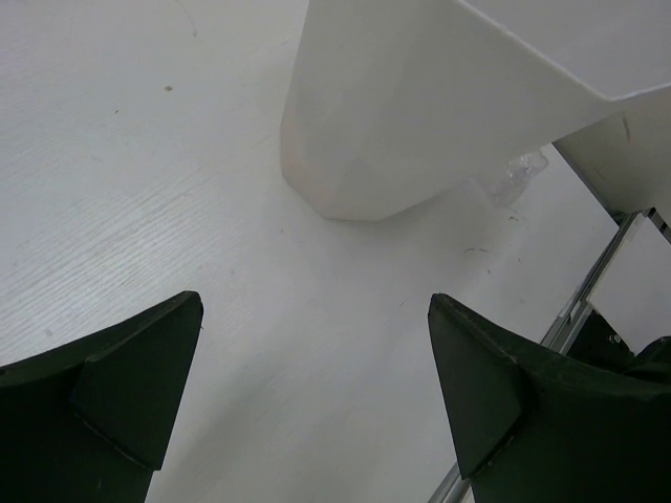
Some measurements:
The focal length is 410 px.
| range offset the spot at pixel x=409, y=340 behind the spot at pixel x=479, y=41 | 265 mm |
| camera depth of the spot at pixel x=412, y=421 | 413 mm |
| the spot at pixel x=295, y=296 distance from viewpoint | 403 mm |
